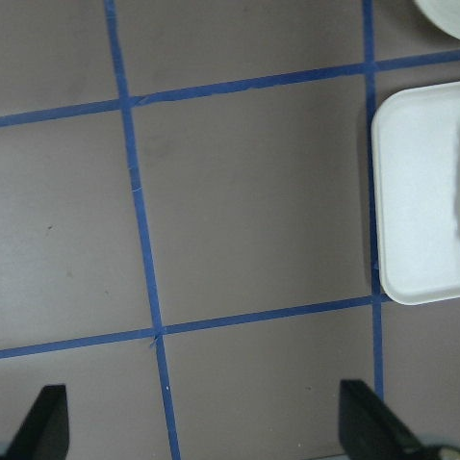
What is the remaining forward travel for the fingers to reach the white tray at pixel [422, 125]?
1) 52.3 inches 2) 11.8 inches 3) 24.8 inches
2) 11.8 inches
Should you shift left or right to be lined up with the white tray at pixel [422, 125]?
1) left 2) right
2) right
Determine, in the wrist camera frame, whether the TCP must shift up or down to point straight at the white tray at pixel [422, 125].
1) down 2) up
2) up
